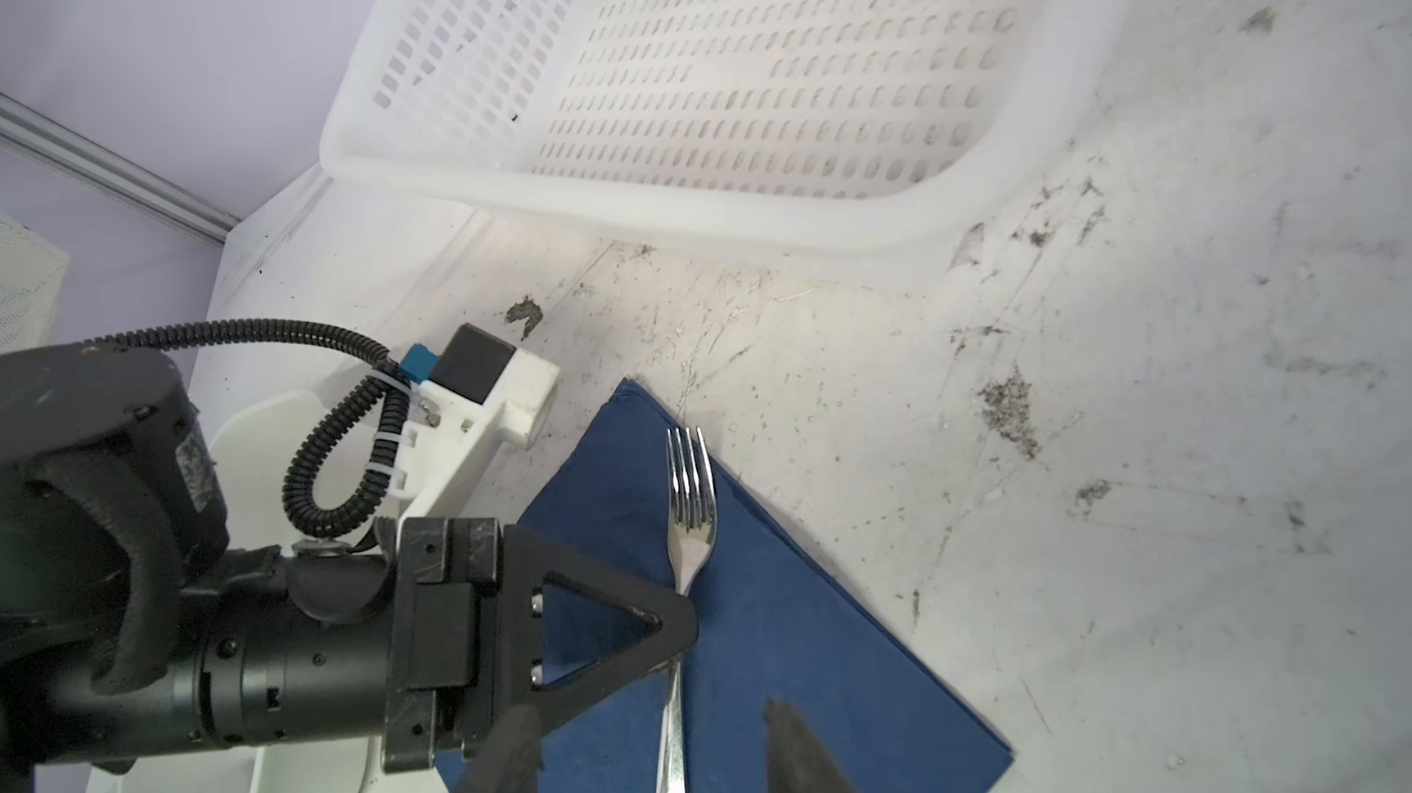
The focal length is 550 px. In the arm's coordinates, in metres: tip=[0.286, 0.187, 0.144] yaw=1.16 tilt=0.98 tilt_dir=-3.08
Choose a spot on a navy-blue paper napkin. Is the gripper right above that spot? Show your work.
Navy-blue paper napkin: pixel (792, 642)
Where the gripper would land: (842, 683)
Offset right in the image ≈ -0.016 m
Offset up in the image ≈ 0.013 m
Image right, in the arm's axes = (cos(yaw), sin(yaw)) = (cos(1.16), sin(1.16)) = (0.399, 0.917)
Image up, in the arm's axes = (-sin(yaw), cos(yaw)) = (-0.917, 0.399)
Move = offset right × image right + offset up × image up = -0.016 × (0.399, 0.917) + 0.013 × (-0.917, 0.399) = (-0.018, -0.009) m
Target = tip + move = (0.286, 0.187) + (-0.018, -0.009) = (0.268, 0.178) m
Distance to move = √((-0.018)² + (-0.009)²) = 0.02012 m
Lined up (within 0.02 m)? 0.02012 ≥ 0.02, so no
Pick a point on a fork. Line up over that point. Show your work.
Fork: pixel (693, 499)
Where the gripper would land: (842, 683)
Offset right in the image ≈ -0.054 m
Offset up in the image ≈ 0.068 m
Image right, in the arm's axes = (cos(yaw), sin(yaw)) = (cos(1.16), sin(1.16)) = (0.399, 0.917)
Image up, in the arm's axes = (-sin(yaw), cos(yaw)) = (-0.917, 0.399)
Move = offset right × image right + offset up × image up = -0.054 × (0.399, 0.917) + 0.068 × (-0.917, 0.399) = (-0.084, -0.022) m
Target = tip + move = (0.286, 0.187) + (-0.084, -0.022) = (0.202, 0.165) m
Distance to move = √((-0.084)² + (-0.022)²) = 0.087 m
Lined up before the move (within 0.02 m)? 0.087 ≥ 0.02, so no
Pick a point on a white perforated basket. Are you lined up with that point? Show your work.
White perforated basket: pixel (852, 83)
Where the gripper would land: (842, 683)
Offset right in the image ≈ 0.037 m
Offset up in the image ≈ 0.234 m
Image right, in the arm's axes = (cos(yaw), sin(yaw)) = (cos(1.16), sin(1.16)) = (0.399, 0.917)
Image up, in the arm's axes = (-sin(yaw), cos(yaw)) = (-0.917, 0.399)
Move = offset right × image right + offset up × image up = 0.037 × (0.399, 0.917) + 0.234 × (-0.917, 0.399) = (-0.200, 0.127) m
Target = tip + move = (0.286, 0.187) + (-0.200, 0.127) = (0.086, 0.314) m
Distance to move = √((-0.200)² + 0.127²) = 0.237 m
Lined up (within 0.02 m)? 0.237 ≥ 0.02, so no
